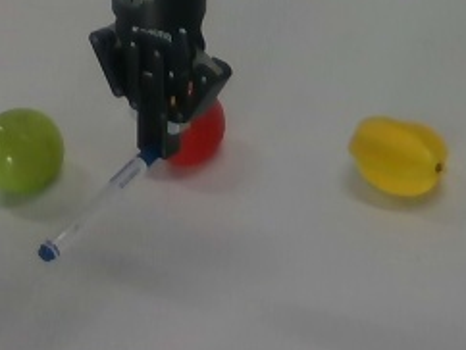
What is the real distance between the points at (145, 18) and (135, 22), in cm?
0.9
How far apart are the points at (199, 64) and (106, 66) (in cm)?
9.7
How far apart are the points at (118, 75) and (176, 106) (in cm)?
6.1
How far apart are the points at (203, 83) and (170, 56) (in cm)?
3.7
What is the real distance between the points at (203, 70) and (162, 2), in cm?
6.3
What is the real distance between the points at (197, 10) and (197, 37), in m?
0.025
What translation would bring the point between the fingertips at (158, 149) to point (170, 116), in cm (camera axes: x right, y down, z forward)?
1.7, -3.1, -3.7
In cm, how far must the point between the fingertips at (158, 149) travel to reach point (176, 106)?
5.7
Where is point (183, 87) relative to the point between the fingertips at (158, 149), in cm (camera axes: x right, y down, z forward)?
2.7, -5.4, -3.0
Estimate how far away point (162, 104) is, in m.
0.965
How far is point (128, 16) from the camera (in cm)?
91.8
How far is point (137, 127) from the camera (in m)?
0.991
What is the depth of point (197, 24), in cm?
93.7
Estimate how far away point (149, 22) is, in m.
0.915
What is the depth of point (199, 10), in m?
0.936
